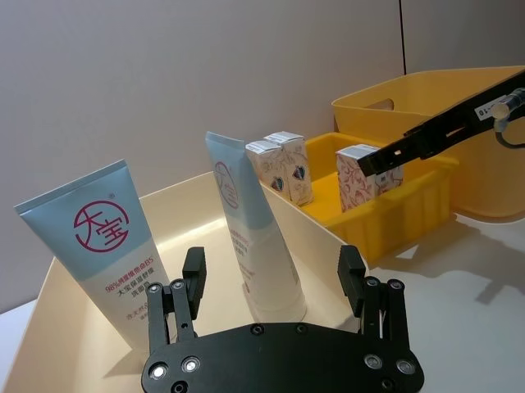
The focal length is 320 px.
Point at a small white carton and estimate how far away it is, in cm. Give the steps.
Pixel: (292, 142)
Edges: (281, 132), (311, 200)
Apparent size = sqrt((311 - 281)**2 + (200 - 132)**2) = 74 px
True size ~ 10.8 cm
Distance = focal length * true size / apparent size = 320 * 10.8 / 74 = 46.7 cm
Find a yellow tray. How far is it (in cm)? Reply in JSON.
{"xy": [402, 214], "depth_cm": 32.4}
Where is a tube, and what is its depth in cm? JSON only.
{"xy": [90, 220], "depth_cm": 23.3}
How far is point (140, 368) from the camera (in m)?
0.29
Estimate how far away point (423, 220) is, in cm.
34.5
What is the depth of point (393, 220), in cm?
32.2
